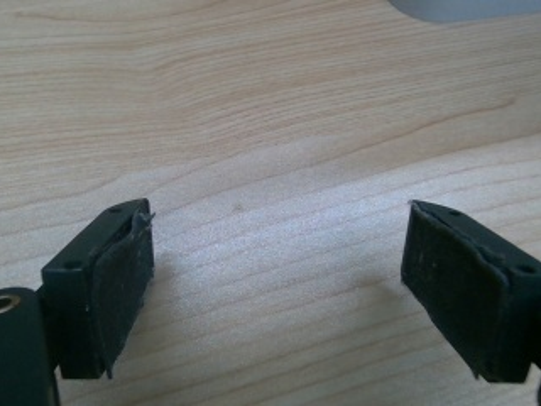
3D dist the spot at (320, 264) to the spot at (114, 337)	0.063 metres
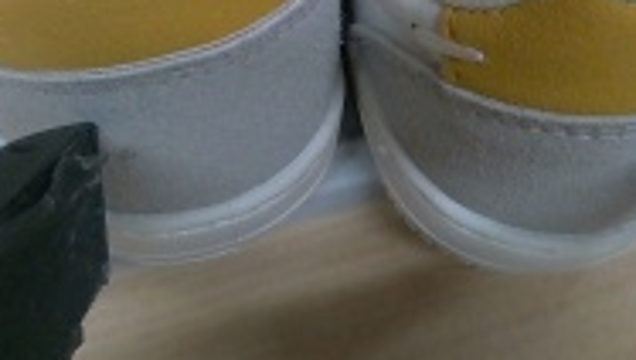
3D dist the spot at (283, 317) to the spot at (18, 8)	0.083 metres
